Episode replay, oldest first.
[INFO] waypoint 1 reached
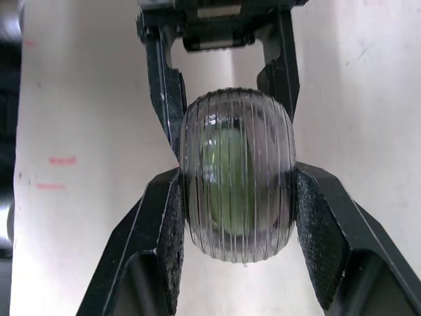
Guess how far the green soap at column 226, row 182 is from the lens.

0.084m

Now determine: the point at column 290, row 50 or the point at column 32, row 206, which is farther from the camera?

the point at column 32, row 206

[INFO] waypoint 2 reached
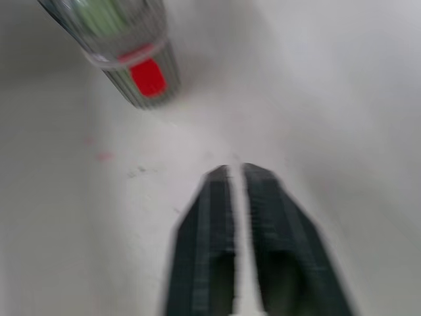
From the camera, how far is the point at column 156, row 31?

0.145m

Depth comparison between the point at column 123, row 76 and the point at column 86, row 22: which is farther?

the point at column 123, row 76

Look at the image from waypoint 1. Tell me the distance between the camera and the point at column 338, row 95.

0.181m

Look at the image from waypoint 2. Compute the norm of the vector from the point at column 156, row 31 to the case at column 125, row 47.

0.020m

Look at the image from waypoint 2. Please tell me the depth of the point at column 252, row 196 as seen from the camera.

0.076m

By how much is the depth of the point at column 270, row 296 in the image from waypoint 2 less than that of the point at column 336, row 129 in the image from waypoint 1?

0.114m

